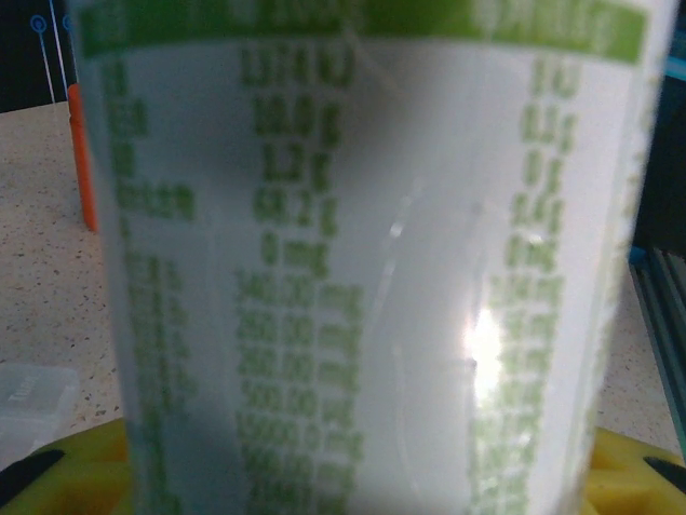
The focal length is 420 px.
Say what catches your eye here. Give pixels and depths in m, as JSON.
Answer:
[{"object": "white bottle", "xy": [365, 268], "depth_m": 0.043}]

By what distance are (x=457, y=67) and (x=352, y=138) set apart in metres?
0.01

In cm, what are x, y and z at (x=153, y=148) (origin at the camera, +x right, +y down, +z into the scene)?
(-2.0, -1.1, 4.4)

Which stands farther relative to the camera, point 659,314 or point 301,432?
point 659,314

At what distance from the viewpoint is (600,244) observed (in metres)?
0.05

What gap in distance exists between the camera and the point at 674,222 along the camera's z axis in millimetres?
551

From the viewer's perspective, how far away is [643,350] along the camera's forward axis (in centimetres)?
38.4

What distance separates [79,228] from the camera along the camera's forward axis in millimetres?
339

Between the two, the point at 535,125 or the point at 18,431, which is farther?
the point at 18,431

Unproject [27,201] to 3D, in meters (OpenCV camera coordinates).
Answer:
(-0.265, -0.047, 0.350)

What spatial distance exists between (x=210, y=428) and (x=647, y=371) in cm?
42.8

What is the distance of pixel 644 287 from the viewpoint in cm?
52.2

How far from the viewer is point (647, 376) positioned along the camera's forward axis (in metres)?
0.36

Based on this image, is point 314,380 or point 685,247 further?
point 685,247

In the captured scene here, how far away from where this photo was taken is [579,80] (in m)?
0.04

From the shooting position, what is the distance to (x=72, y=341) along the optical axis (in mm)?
257

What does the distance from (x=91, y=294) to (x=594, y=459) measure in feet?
1.02
